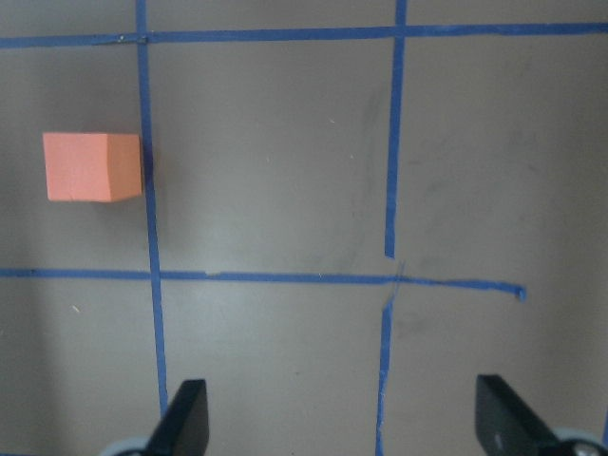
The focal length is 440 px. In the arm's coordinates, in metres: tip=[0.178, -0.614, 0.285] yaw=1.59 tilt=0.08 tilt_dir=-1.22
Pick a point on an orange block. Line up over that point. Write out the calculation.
Orange block: pixel (91, 166)
Going straight down, the gripper lands at: (342, 248)
Error right in the image ≈ -0.220 m
Error up in the image ≈ 0.087 m
Image right, in the arm's axes = (cos(yaw), sin(yaw)) = (cos(1.59), sin(1.59)) = (-0.019, 1.000)
Image up, in the arm's axes = (-sin(yaw), cos(yaw)) = (-1.000, -0.019)
Move = error right × image right + error up × image up = -0.220 × (-0.019, 1.000) + 0.087 × (-1.000, -0.019) = (-0.083, -0.222) m
Target = tip + move = (0.178, -0.614) + (-0.083, -0.222) = (0.095, -0.836) m
Length of the move = √((-0.083)² + (-0.222)²) = 0.237 m
Lined up before moving (within 0.02 m)? 0.237 ≥ 0.02, so no
